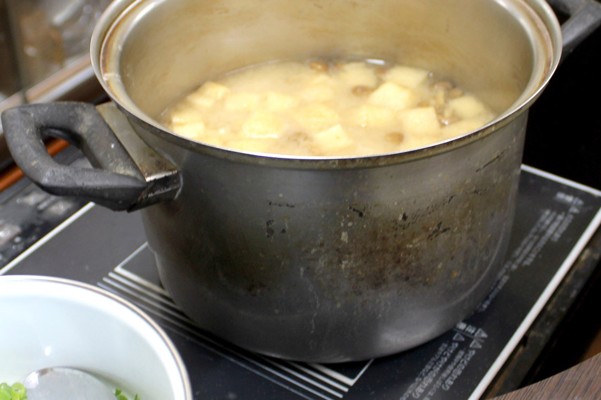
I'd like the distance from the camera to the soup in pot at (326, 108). 71.3 centimeters.
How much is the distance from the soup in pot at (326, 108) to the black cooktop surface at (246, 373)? 17.5 centimeters.
